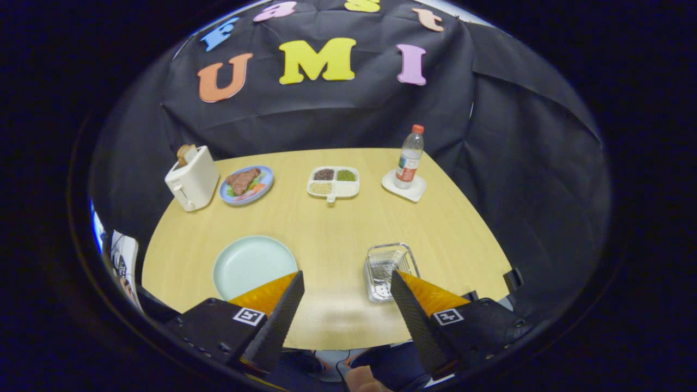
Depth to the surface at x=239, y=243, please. roughly 33.1 cm
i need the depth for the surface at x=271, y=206 roughly 47.1 cm
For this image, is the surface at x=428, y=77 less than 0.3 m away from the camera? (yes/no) no
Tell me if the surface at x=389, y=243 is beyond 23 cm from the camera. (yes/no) yes
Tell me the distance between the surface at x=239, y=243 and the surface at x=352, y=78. roughly 84.9 cm
